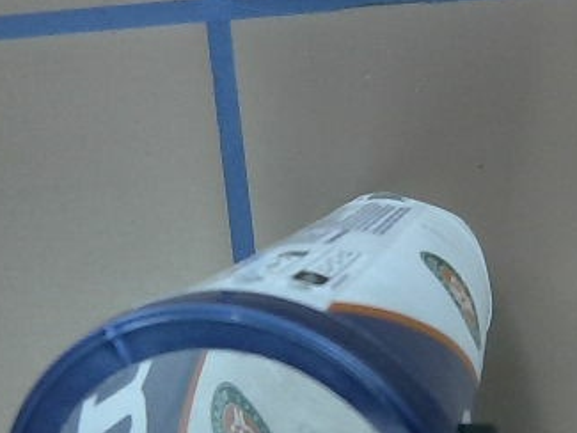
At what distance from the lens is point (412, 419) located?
0.133 metres

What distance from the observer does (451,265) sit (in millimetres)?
245

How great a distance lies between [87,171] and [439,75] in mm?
154

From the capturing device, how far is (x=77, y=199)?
36.7cm

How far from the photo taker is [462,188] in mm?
349

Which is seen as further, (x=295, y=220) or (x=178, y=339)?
(x=295, y=220)

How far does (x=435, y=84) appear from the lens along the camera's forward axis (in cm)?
34.8

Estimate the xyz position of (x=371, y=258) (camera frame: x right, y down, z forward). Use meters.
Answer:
(0.021, 0.010, 0.206)

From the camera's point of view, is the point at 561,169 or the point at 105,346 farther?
the point at 561,169

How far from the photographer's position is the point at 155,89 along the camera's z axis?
36.1 centimetres

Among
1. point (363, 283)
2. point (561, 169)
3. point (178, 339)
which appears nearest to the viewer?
point (178, 339)

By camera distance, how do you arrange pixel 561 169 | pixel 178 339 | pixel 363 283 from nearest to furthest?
pixel 178 339
pixel 363 283
pixel 561 169

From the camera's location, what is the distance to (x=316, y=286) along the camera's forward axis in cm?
17.2

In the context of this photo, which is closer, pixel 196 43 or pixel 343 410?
pixel 343 410

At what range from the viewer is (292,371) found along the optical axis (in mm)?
194

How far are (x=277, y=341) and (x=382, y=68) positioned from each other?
8.99 inches

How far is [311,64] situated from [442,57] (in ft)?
0.180

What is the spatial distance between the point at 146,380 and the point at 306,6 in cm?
21.5

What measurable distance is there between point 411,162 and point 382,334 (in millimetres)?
201

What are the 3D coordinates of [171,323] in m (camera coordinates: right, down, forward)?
(-0.021, 0.019, 0.152)

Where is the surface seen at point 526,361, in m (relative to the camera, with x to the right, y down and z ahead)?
(0.103, 0.063, 0.349)

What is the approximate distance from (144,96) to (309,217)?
0.279 feet

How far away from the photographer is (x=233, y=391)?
0.190 metres
